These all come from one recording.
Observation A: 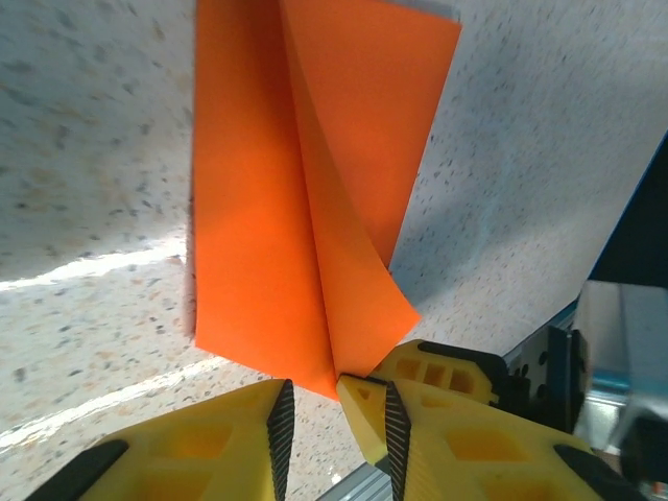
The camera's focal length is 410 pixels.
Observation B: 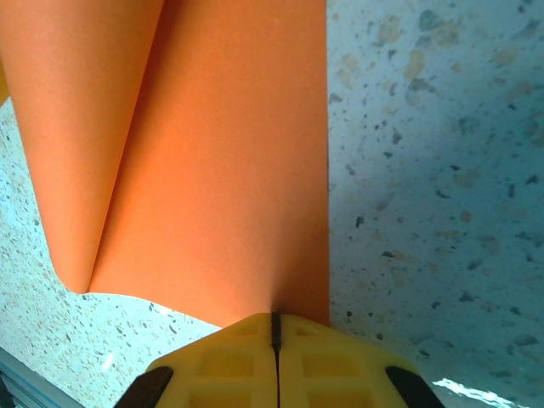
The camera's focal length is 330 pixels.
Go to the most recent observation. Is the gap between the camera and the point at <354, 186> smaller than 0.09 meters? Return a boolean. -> True
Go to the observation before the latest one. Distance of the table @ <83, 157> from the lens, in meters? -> 0.090 meters.
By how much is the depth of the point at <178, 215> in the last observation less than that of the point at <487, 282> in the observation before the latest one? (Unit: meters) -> 0.209 meters.
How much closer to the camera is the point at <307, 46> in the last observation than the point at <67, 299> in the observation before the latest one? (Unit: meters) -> 0.040 meters.
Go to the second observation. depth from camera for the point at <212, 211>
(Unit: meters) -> 0.089 meters.
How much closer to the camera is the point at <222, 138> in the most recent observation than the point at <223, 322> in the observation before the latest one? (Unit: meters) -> 0.061 meters.
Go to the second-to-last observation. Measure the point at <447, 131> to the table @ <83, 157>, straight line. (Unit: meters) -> 0.142 meters.
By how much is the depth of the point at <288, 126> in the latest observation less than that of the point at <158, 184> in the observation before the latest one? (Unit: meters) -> 0.034 meters.
